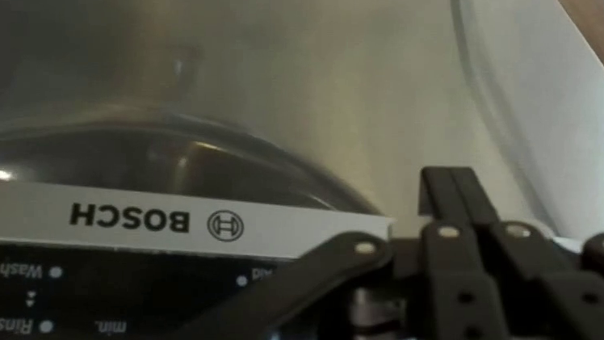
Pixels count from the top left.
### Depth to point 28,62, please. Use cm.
22.9

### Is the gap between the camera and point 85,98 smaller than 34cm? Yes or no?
Yes

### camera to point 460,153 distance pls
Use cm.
28.1

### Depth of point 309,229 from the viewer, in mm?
198

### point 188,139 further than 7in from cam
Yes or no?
Yes

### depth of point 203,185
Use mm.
216

